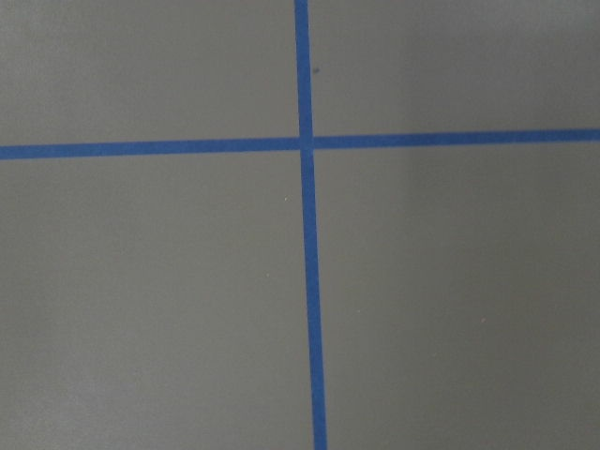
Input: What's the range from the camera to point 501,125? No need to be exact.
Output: 34 cm.
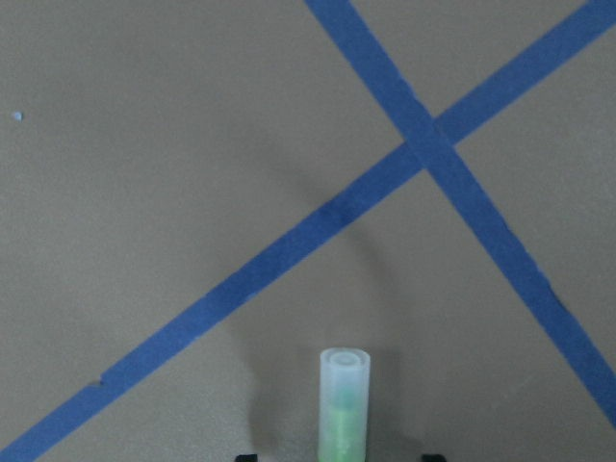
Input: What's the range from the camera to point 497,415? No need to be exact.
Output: 15 cm.
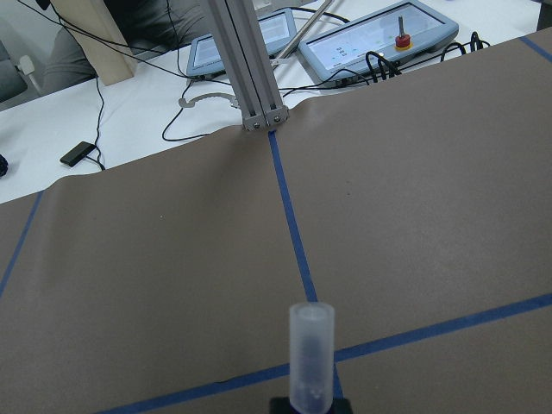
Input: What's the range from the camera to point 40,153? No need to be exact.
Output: 99 cm.
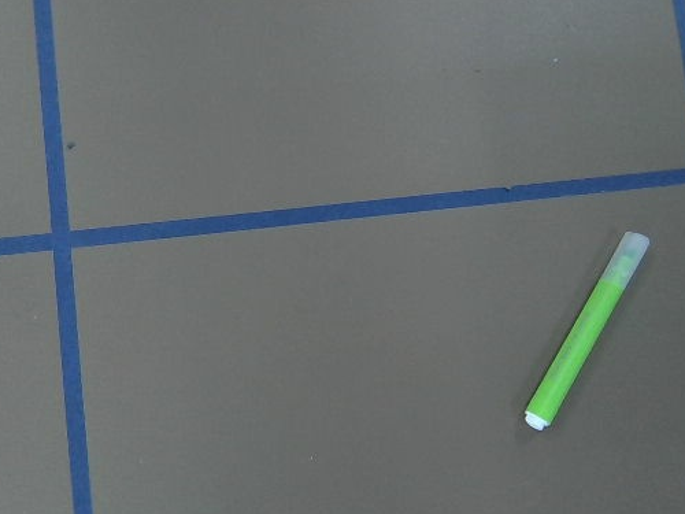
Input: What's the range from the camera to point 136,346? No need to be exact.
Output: 37 cm.
